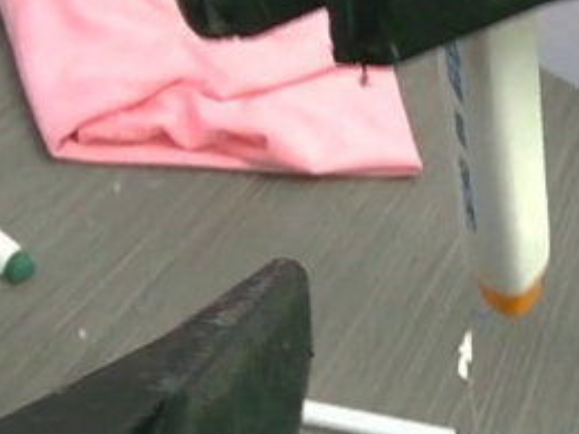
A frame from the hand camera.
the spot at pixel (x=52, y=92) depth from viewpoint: 48.5 cm
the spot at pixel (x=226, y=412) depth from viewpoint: 10.8 cm
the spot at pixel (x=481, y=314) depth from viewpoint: 46.7 cm
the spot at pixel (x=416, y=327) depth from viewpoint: 45.2 cm
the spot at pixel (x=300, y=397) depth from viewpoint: 14.5 cm
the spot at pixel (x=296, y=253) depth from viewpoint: 46.8 cm
